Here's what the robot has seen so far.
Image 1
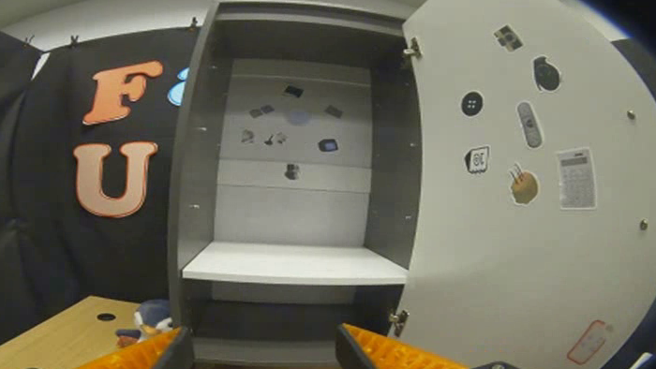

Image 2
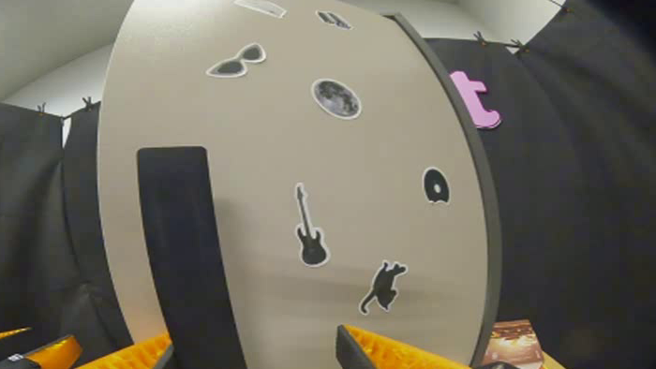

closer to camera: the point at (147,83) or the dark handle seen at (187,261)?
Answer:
The dark handle seen at (187,261)
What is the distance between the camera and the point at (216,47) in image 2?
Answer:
Approx. 0.176 meters
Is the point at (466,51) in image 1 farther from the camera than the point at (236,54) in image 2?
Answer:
Yep
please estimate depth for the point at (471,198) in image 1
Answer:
Approx. 0.331 meters
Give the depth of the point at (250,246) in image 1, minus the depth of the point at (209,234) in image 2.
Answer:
0.497 meters
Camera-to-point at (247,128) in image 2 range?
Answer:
Approx. 0.170 meters
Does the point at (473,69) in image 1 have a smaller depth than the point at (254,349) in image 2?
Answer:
Nope
